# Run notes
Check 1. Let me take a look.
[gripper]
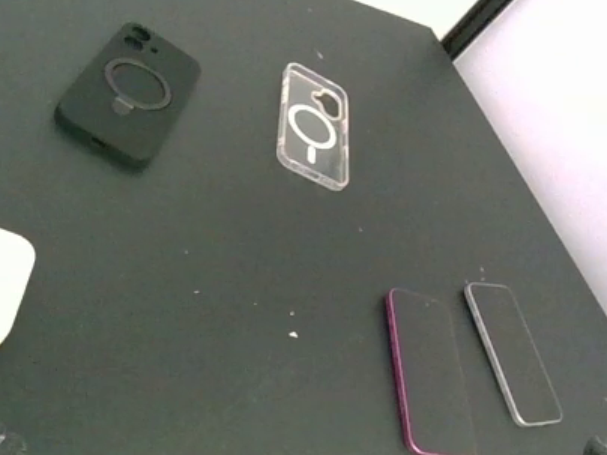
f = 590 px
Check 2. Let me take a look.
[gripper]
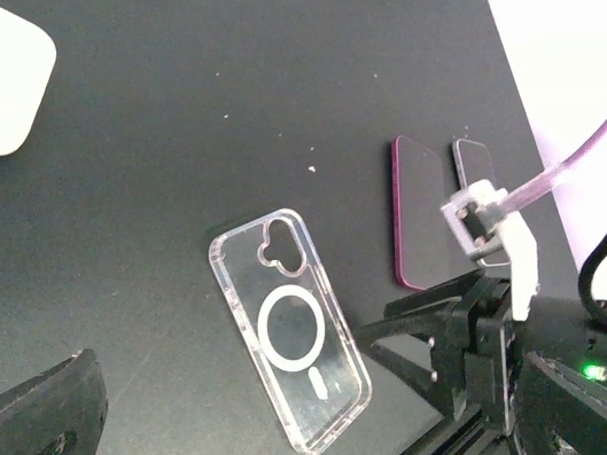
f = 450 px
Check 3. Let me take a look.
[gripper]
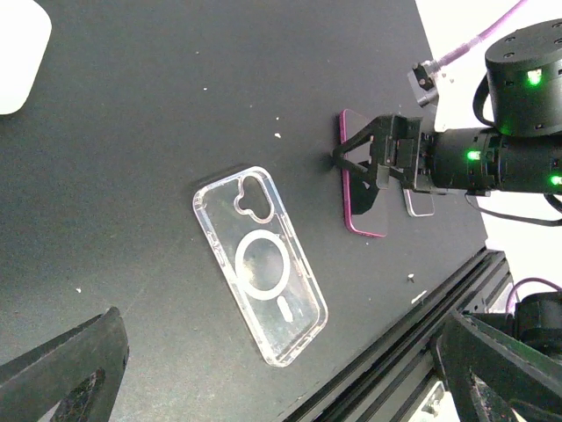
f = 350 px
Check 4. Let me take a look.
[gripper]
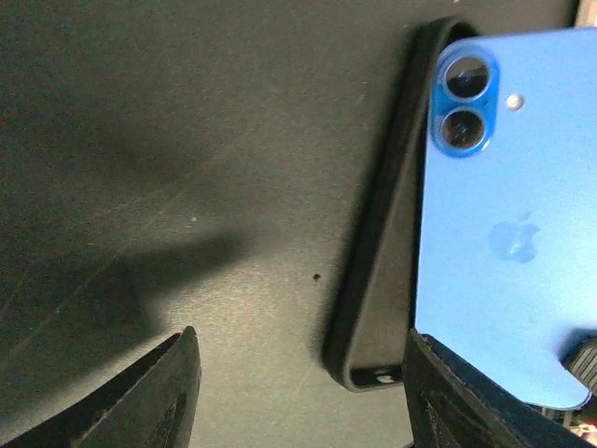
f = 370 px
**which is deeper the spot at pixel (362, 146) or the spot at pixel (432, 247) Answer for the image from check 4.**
the spot at pixel (432, 247)

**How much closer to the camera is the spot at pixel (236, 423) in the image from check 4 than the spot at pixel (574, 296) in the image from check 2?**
20.3 inches

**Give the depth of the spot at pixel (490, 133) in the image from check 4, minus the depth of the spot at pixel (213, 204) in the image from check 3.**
-5.0 inches

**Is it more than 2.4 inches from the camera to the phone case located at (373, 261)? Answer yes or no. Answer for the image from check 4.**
yes

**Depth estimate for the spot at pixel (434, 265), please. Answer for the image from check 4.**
about 6.2 inches

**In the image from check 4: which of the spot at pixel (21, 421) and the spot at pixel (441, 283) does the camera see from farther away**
the spot at pixel (441, 283)

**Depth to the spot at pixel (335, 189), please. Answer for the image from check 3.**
about 14.5 inches

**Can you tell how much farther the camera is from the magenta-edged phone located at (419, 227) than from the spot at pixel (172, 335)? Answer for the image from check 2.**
about 7.0 inches

